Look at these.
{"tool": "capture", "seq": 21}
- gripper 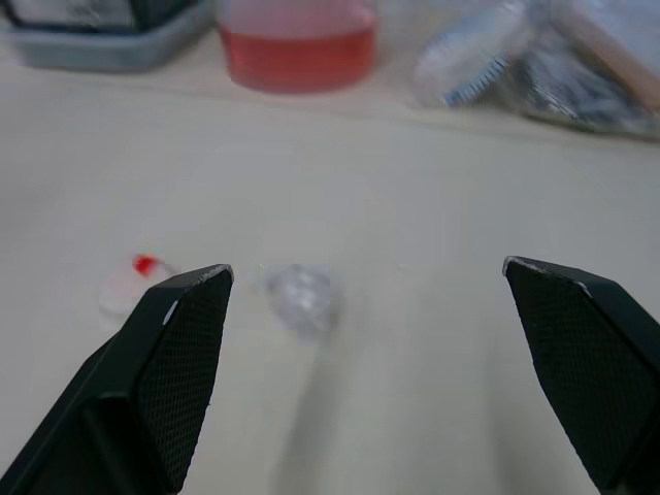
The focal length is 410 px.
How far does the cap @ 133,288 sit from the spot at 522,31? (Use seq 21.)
roughly 32.2 cm

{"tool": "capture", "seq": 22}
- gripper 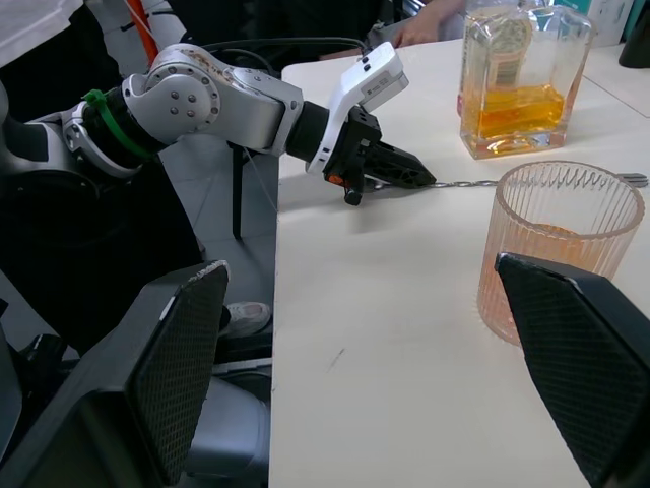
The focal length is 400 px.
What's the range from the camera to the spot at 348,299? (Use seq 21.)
Depth: 20.2 cm.

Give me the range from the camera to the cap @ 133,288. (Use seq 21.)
20.9 cm from the camera.

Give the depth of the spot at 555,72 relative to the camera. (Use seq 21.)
I'd say 31.6 cm.

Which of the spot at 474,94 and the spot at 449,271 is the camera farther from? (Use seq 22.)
It's the spot at 474,94.

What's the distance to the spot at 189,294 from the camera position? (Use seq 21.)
The depth is 7.5 cm.

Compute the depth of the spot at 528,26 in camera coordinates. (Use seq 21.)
30.0 cm.

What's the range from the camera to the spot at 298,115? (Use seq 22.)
It's 31.6 cm away.

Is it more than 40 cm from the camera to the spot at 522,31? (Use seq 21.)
No.

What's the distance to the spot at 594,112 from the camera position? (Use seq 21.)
31.7 cm.

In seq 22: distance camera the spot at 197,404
The camera is 7.8 cm from the spot at 197,404.

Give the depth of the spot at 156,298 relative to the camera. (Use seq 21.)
Roughly 7.2 cm.

